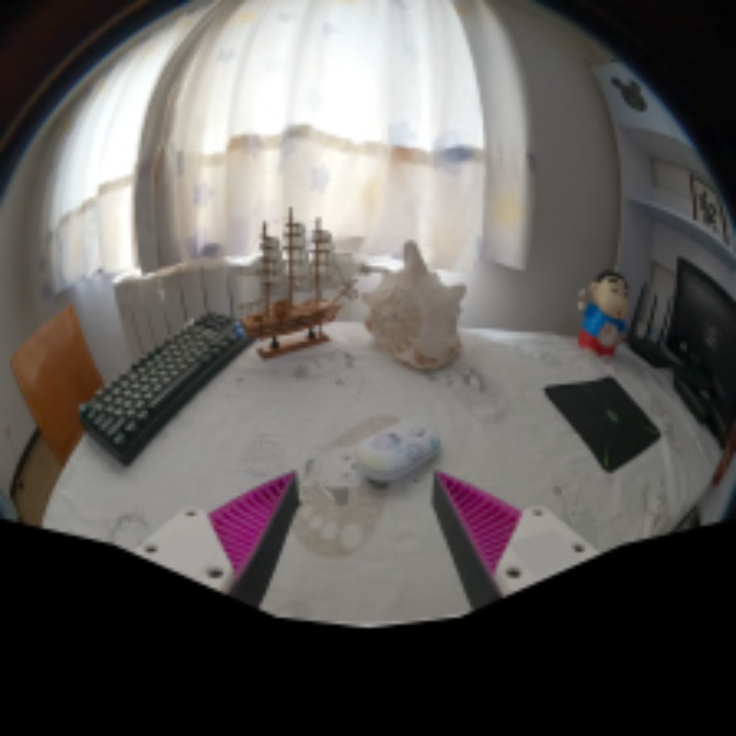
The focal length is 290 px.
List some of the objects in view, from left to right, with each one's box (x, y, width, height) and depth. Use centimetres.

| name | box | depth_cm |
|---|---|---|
| black keyboard | [79, 312, 174, 155] | 25.2 |
| white radiator | [112, 253, 249, 108] | 71.4 |
| wooden ship model | [240, 207, 115, 151] | 41.3 |
| white computer mouse | [355, 421, 85, 62] | 28.5 |
| large conch shell | [361, 240, 106, 131] | 45.5 |
| cartoon boy figurine | [578, 269, 50, 86] | 49.7 |

